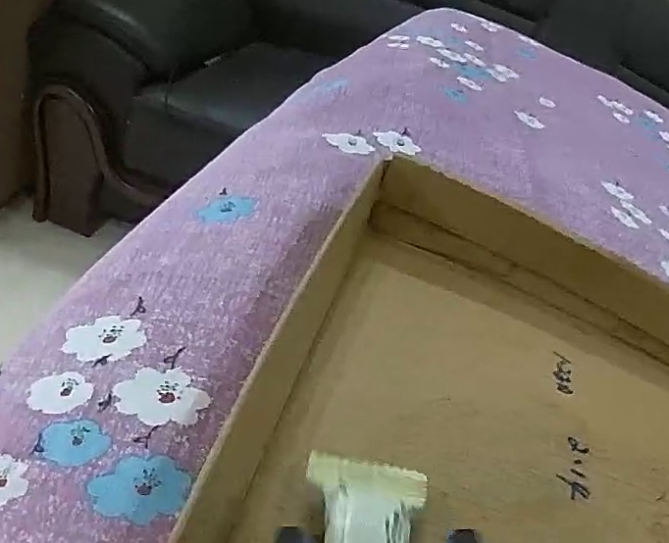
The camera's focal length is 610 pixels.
Operator: how far away is the spot at (160, 177) from the camera in this shot
Use cm. Leave out the unit.
Robot: 118.5
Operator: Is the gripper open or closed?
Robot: Open, with its tips apart
Operator: how far past the spot at (566, 426) is the spot at (577, 207), depth-wise
Use cm. Leave out the unit.
Robot: 14.5
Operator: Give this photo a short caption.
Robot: Shallow wooden tray on a purple floral cloth
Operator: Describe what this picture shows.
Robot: A shallow brown wooden tray with handwriting inside sits on a purple cloth with white and blue flowers, with a pale yellow-green wrapper at the bottom edge and dark leather seating behind.
Operator: Measured from the camera, is the spot at (11, 6) farther than the shallow cardboard box at (580, 340)? True or false?
Robot: true
